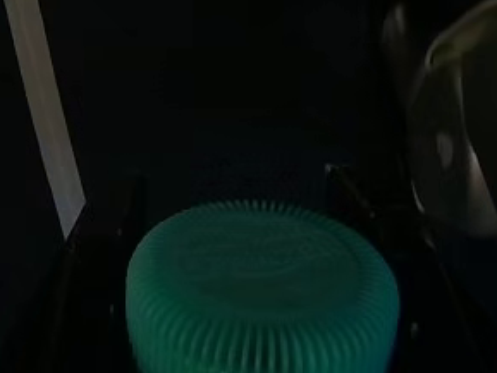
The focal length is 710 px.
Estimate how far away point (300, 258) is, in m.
0.07
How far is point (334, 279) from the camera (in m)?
0.07
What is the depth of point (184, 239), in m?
0.08
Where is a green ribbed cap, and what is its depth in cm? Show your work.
Location: (262, 306)
Edges: (134, 356), (398, 298)
Span in the image = sqrt((398 - 134)^2 + (356 - 298)^2) = 270 px
Real span ≈ 2.7 cm
Distance from the camera = focal length * real span / span in the image = 710 * 2.7 / 270 = 7.1 cm
